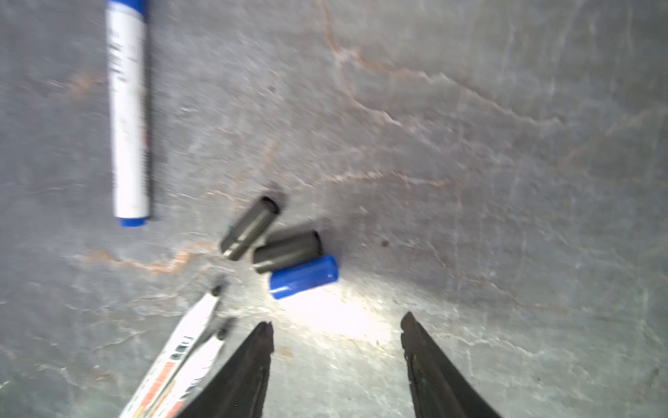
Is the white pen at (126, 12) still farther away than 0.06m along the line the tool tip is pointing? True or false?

True

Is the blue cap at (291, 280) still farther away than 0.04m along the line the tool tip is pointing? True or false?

False

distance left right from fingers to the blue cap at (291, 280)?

0.022m to the left

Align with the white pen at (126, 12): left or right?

Left

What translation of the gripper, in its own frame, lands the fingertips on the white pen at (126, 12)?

0.103m to the left / 0.113m up / 0.082m forward

